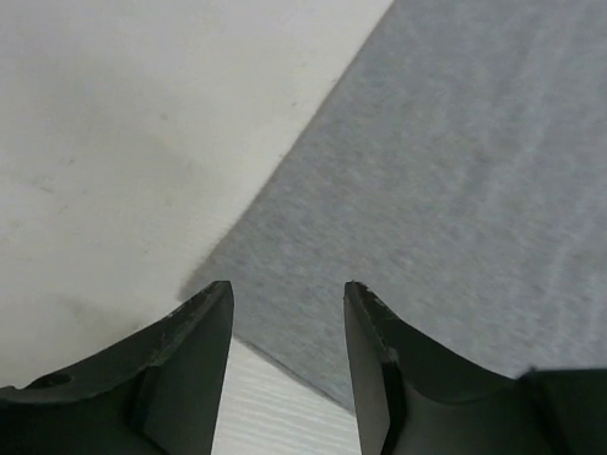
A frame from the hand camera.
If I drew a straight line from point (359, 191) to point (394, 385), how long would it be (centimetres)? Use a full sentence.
The segment joining point (359, 191) and point (394, 385) has a length of 17.4 centimetres.
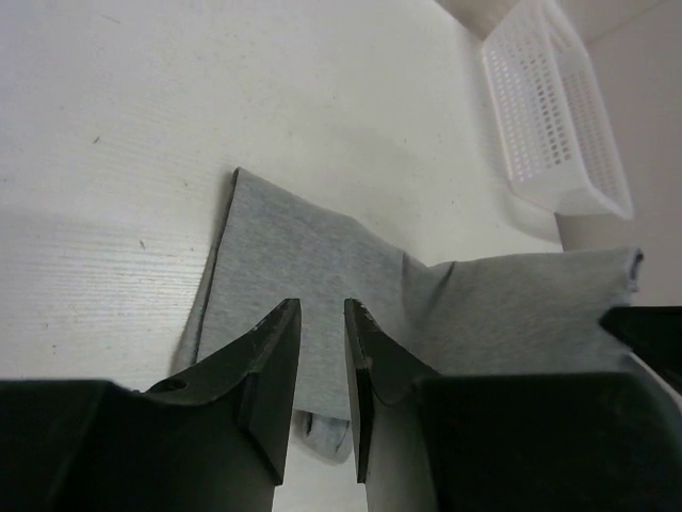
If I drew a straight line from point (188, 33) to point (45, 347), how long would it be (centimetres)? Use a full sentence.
The segment joining point (188, 33) and point (45, 347) has a length of 23.0 centimetres.
